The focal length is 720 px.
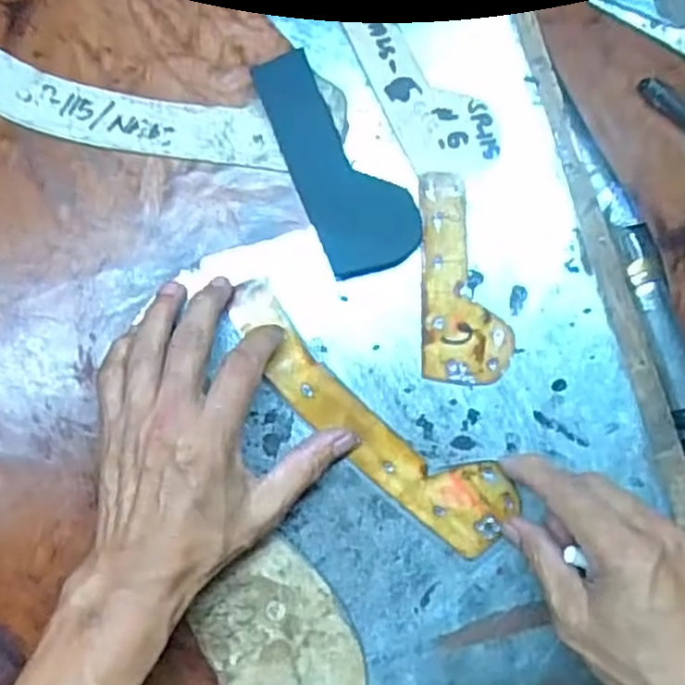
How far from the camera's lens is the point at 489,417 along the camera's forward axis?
400mm

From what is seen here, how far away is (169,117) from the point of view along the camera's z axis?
40.1 centimetres

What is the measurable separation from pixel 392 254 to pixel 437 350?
60 mm

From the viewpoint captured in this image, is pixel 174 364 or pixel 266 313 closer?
pixel 174 364

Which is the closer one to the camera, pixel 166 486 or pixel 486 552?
pixel 166 486

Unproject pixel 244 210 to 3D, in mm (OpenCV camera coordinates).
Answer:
(-55, -74, 401)

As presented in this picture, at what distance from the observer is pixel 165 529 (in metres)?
0.344

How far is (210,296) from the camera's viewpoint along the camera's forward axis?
1.257ft

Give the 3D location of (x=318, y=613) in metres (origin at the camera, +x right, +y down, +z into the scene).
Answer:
(-0.013, 0.147, 0.389)

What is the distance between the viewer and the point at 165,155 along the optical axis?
15.79 inches

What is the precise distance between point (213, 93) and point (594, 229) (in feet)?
0.751

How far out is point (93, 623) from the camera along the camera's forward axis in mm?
331

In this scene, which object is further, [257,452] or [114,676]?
[257,452]

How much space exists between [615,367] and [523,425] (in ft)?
0.197

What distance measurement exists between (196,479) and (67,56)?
0.248 meters

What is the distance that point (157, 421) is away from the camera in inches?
13.81

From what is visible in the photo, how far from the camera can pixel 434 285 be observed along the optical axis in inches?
15.92

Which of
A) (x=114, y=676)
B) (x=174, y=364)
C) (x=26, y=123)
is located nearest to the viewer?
(x=114, y=676)

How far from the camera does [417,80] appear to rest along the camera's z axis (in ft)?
1.346

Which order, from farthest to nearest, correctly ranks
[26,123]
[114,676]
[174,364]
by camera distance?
[26,123]
[174,364]
[114,676]

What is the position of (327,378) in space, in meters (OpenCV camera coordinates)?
(-0.008, 0.020, 0.400)

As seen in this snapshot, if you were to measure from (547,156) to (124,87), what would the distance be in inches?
9.56

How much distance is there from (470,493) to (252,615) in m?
0.136
